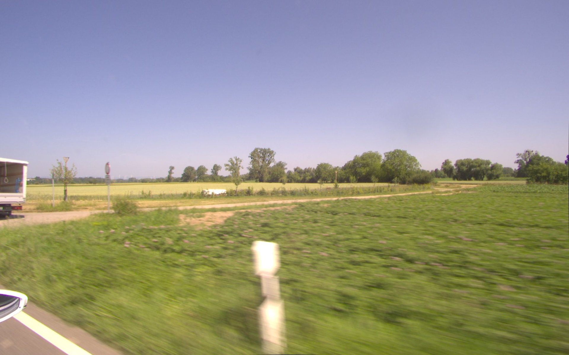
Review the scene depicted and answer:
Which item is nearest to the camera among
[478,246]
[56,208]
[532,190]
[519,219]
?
[478,246]

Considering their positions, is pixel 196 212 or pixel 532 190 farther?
pixel 532 190

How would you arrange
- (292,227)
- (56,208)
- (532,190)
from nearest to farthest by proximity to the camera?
(292,227), (56,208), (532,190)

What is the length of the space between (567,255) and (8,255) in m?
10.7

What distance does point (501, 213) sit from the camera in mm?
15758

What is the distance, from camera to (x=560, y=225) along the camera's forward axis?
1147 centimetres

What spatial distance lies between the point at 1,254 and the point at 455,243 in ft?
33.5

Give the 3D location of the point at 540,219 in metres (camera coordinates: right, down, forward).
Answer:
(11.42, 1.57, 13.00)

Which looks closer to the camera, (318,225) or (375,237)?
(375,237)

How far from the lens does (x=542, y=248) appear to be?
7.27m

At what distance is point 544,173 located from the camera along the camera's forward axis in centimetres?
6461

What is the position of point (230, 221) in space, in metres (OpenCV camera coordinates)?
(-2.01, 1.37, 10.80)

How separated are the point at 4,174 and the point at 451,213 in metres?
24.6

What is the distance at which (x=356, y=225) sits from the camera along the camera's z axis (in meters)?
10.5

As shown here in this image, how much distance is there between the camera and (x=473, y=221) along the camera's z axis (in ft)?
42.8

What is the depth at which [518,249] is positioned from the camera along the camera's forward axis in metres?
7.39

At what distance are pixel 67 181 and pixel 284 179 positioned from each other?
97.6ft

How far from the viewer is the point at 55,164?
2535cm

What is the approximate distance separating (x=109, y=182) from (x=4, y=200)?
4.89 metres

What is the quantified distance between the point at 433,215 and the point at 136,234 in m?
13.4

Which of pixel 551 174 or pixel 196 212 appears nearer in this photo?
pixel 196 212

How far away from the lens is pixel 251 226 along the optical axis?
934cm

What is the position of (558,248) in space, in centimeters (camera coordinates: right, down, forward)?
(687, 159, 729)
